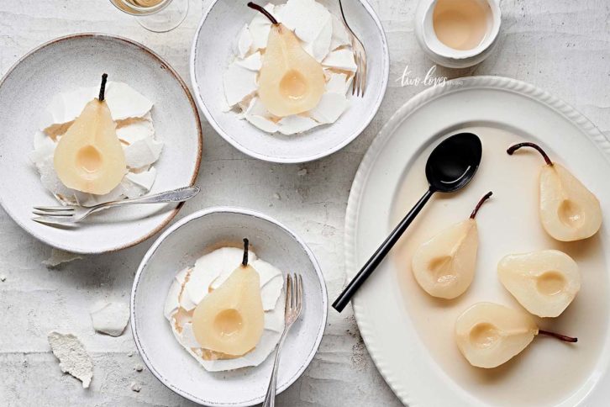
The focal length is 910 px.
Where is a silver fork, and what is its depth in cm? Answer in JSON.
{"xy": [86, 211], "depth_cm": 82.0}
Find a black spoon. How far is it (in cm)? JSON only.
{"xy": [440, 180], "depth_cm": 82.9}
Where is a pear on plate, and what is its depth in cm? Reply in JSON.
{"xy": [496, 334], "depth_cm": 81.5}
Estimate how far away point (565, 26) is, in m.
0.86
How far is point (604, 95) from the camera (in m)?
0.86
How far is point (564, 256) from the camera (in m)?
0.81
